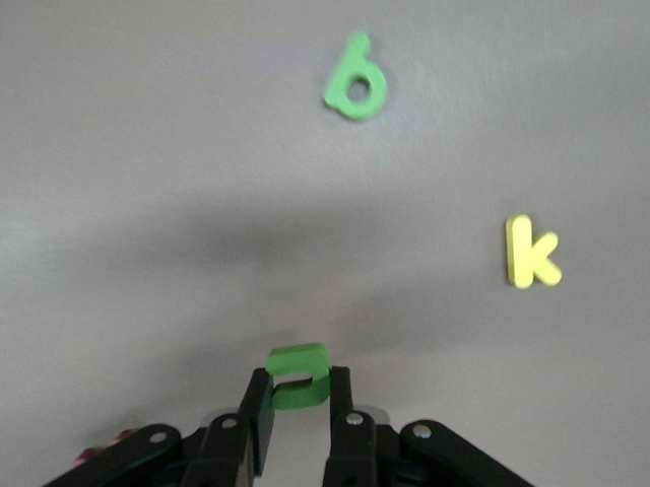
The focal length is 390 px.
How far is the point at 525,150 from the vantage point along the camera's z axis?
0.18m

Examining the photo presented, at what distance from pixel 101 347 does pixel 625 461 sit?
28.0cm

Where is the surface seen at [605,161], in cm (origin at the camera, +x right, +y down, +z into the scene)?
(12.9, -3.9, 18.0)

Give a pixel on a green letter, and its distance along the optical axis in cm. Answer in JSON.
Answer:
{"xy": [316, 380], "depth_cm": 14.6}

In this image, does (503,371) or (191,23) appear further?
(503,371)

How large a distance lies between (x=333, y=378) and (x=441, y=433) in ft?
0.16

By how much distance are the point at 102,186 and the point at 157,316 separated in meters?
0.07

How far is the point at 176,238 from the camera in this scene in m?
0.19

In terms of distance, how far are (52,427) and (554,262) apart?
0.27m

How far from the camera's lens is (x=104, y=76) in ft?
0.57

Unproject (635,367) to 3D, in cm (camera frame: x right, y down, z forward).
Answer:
(15.7, 6.3, 19.8)

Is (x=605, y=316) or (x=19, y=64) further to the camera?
(x=605, y=316)

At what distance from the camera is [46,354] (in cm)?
19.7

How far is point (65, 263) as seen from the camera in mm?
189

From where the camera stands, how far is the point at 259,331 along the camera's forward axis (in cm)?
19.5

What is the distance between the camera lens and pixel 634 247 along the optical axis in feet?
0.61

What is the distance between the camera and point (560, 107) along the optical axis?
176 millimetres

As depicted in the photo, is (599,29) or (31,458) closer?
(599,29)
